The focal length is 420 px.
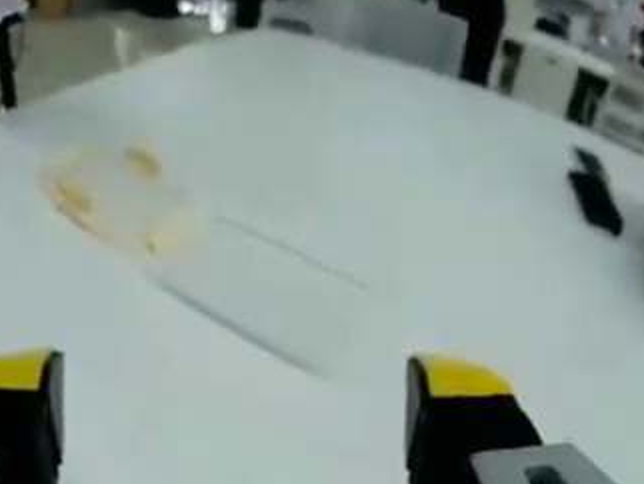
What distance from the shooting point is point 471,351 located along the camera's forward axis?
1.148 feet

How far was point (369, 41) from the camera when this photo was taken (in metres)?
1.13

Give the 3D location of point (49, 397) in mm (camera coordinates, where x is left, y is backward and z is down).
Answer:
(60, -79, 39)

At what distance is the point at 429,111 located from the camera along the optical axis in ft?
2.54

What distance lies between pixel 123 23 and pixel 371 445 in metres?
4.91

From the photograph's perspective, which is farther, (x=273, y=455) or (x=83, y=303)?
(x=83, y=303)

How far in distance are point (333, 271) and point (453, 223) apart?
7.21 inches

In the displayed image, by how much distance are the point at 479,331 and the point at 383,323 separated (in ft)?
0.31

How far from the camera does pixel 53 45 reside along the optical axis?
3089 mm

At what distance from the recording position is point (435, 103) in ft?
2.69

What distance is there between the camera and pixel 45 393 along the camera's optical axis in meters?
0.08

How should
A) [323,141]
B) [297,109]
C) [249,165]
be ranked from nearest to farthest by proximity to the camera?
[249,165] → [323,141] → [297,109]

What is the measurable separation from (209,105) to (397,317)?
1.506 feet

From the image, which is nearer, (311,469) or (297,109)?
(311,469)

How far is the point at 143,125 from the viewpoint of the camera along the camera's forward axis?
1.787 feet

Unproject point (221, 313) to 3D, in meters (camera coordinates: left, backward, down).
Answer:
(0.079, -0.331, 0.058)

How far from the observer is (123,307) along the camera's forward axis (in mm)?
310

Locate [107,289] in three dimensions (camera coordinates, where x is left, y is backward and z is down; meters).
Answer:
(0.175, -0.320, 0.044)

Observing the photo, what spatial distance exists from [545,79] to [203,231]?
9.614 feet

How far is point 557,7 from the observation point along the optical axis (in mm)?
4150

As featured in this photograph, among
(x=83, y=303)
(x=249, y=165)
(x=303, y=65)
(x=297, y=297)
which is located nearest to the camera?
(x=83, y=303)

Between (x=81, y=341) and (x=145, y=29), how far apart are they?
4.53 m

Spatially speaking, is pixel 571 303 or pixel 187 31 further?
pixel 187 31
